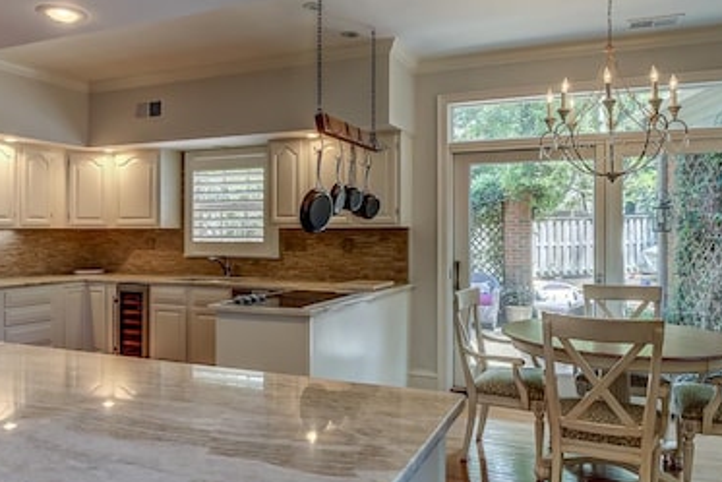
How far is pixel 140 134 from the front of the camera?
16.7 feet

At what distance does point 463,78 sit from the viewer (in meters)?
4.72

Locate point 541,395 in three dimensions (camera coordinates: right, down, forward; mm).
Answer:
(961, 824, 3213)

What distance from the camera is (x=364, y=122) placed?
4311 millimetres

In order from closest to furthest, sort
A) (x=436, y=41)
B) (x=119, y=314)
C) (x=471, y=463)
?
(x=471, y=463)
(x=436, y=41)
(x=119, y=314)

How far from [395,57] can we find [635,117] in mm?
1828

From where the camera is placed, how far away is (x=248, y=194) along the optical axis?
5.07m

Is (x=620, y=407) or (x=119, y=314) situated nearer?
(x=620, y=407)

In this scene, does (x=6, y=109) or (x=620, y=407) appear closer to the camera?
(x=620, y=407)

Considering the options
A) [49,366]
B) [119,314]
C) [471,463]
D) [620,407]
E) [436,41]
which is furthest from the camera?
[119,314]

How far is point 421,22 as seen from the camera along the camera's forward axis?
388cm

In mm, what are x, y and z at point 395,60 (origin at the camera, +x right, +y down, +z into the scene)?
(261, -1378, 4398)

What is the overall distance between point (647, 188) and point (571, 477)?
2.21 m

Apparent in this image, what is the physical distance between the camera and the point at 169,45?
425cm

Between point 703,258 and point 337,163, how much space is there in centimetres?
271

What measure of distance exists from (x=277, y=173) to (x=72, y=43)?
179 cm

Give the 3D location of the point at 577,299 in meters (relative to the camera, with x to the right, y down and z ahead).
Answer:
(1.67, 0.44, 4.61)

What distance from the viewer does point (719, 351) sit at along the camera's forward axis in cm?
278

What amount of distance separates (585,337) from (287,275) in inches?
118

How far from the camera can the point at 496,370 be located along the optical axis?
363 centimetres

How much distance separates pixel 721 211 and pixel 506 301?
1642 mm

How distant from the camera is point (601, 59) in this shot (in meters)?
4.35

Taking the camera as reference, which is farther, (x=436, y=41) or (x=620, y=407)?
(x=436, y=41)
